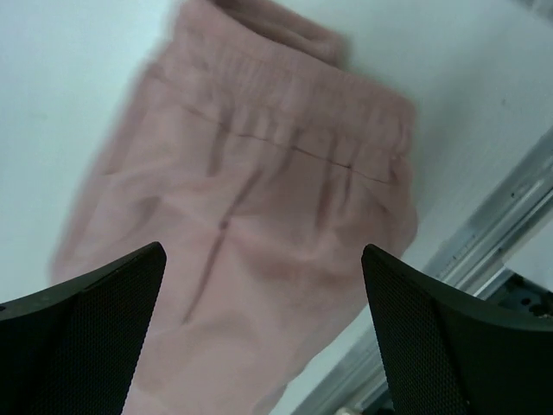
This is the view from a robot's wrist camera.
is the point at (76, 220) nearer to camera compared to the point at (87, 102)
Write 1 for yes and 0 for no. 0
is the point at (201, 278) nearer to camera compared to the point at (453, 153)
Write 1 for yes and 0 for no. 0
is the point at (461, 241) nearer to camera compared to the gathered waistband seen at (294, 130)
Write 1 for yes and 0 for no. 0
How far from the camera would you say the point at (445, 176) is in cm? The point at (445, 176) appears at a camera distance of 21.8 cm.
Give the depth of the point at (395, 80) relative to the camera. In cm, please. The distance between the lens and the point at (395, 80) is 19.8 cm.
